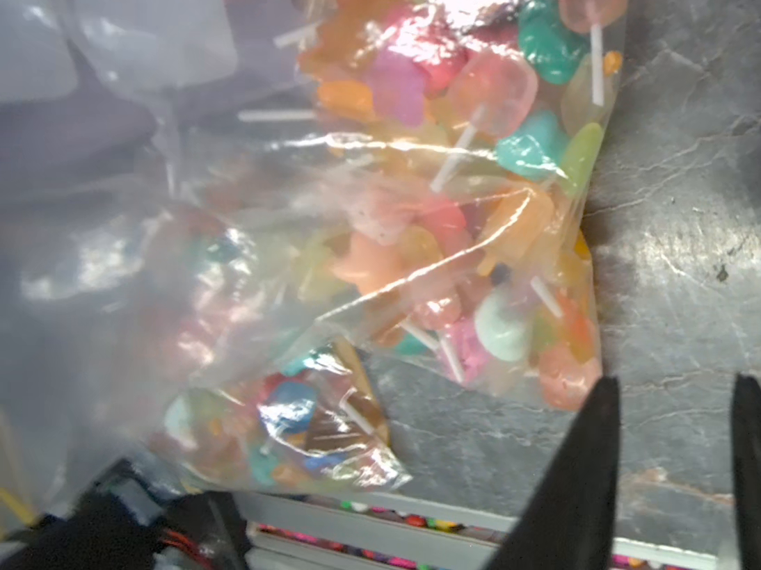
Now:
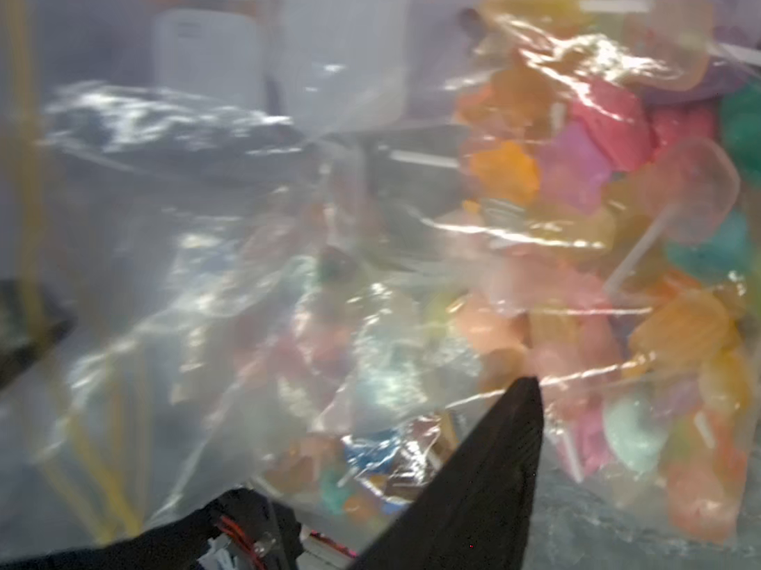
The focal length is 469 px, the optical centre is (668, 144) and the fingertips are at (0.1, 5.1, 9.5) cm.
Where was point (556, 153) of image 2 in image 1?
[384, 82]
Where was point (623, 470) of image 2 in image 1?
[497, 364]
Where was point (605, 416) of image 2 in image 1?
[476, 318]
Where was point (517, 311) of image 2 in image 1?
[374, 223]
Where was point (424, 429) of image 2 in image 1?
[338, 383]
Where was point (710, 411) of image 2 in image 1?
[553, 287]
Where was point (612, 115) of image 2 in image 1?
[426, 41]
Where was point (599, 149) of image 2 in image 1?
[420, 71]
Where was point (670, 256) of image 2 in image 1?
[496, 156]
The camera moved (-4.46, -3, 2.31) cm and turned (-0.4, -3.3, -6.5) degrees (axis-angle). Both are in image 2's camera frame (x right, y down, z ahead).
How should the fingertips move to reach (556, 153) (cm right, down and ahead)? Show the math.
Same point in image 1: (384, 82)
Lens distortion: small
With the camera's turn undone = (384, 82) rotated by (0.4, 3.3, 6.5) degrees = (428, 51)
Parallax in x = 428 - 556 = -128 px
Pixels from centre = 428 - 668 = -240 px
Depth = (focal length · move right - pixels from centre · move ahead) / parallax = (469 · (-4.46) - (-240) · 2.31) / (-128) = (-2091.74 - (-554.4)) / (-128) = -1537.34 / (-128) = 12.0 cm
Right of the camera = (x - centre x) · depth / focal length = (556 - 668) · 12.0 / 469 = -2.9 cm
Down from the camera = (y - centre y) · depth / focal length = (153 - 144) · 12.0 / 469 = 0.2 cm
From the fingertips = (right, down, depth) - fingertips = (-2.9, 0.2, 12.0) - (0.1, 5.1, 9.5) = (-3.0, -4.9, 2.5) cm
Is that point where the fingertips would close? no
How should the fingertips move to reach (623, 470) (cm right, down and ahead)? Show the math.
Same point in image 1: (497, 364)
Lens distortion: small
With the camera's turn undone = (497, 364) rotated by (0.4, 3.3, 6.5) degrees = (505, 337)
Parallax in y = 337 - 470 = -133 px
Pixels from centre = 337 - 144 = 193 px
Depth = (focal length · move down - pixels from centre · move ahead) / parallax = (469 · (-3) - 193 · 2.31) / (-133) = (-1407 - 445.83) / (-133) = -1852.83 / (-133) = 13.9 cm
Right of the camera ≈ -1.3 cm
Down from the camera ≈ 9.0 cm
From the fingertips = (right, down, depth) - fingertips = (-1.3, 9.0, 13.9) - (0.1, 5.1, 9.5) = (-1.4, 3.9, 4.4) cm
Is that point where the fingertips would close? no
